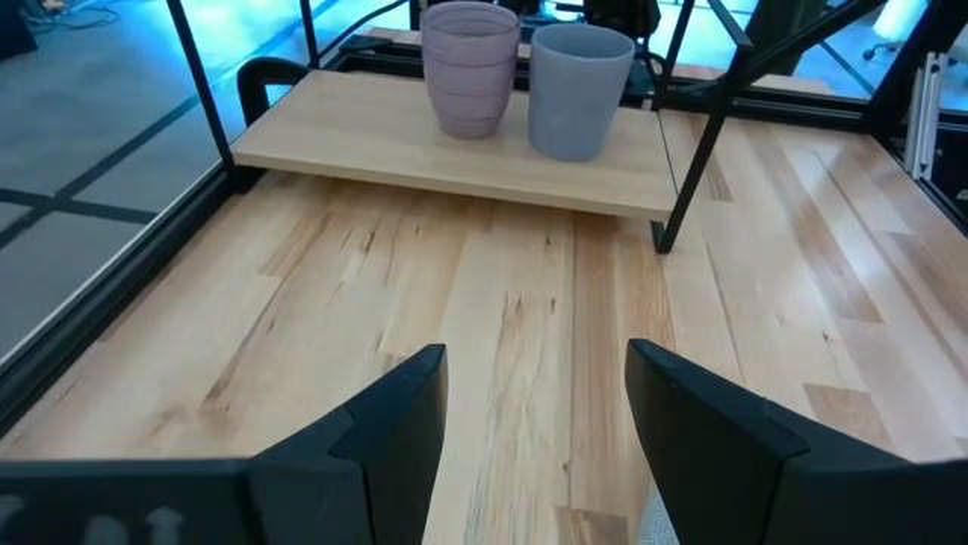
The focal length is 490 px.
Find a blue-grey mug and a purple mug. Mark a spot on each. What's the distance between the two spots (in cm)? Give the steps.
Blue-grey mug: at (566, 59), depth ≈ 38.8 cm
Purple mug: at (469, 29), depth ≈ 42.6 cm
Difference across the image ≈ 9.0 cm
Depth difference = 42.6 − 38.8 = 3.8 cm
Straight-line distance = √(difference across the image² + depth difference²) = √(9.0² + 3.8²) = 9.8 cm
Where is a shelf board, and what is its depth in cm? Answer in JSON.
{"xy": [351, 129], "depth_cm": 47.2}
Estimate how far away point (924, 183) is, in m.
0.571
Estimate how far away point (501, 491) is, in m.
0.277
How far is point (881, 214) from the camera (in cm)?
51.7
